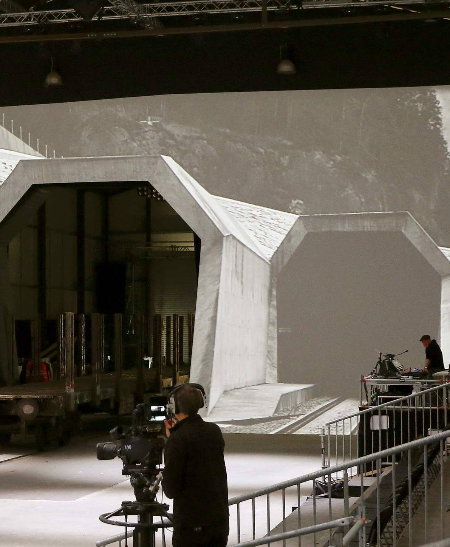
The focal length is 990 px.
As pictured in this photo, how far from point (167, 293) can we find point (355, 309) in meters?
15.6

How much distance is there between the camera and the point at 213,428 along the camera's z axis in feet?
19.4

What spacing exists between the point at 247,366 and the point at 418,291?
14.1 feet

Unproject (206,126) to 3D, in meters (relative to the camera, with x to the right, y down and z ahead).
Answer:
(-0.46, -3.53, 24.16)

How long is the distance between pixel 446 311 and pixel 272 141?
575 centimetres

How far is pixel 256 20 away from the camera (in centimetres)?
2453

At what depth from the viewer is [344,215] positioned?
919 inches

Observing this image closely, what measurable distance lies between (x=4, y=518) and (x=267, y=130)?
14.2 m

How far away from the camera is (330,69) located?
23585 millimetres

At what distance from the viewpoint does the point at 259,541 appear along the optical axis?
6.51 metres

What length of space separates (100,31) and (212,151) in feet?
12.7

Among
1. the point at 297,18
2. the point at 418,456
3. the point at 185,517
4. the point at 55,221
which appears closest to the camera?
the point at 185,517

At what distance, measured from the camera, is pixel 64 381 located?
21459mm

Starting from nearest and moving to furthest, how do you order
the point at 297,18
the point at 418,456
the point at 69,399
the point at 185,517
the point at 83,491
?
the point at 185,517
the point at 418,456
the point at 83,491
the point at 69,399
the point at 297,18

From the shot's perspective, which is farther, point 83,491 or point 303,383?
point 303,383

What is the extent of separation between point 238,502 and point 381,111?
17.0m

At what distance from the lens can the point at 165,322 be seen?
122 feet

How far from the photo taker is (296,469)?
16.2 m

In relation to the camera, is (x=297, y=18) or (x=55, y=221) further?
(x=55, y=221)

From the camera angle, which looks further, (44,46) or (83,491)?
(44,46)

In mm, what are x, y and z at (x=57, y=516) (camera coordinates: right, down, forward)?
(-2059, 2982, 11980)

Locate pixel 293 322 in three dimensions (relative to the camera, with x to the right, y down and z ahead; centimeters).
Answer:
(163, 117, 2357)

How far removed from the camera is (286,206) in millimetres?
23801
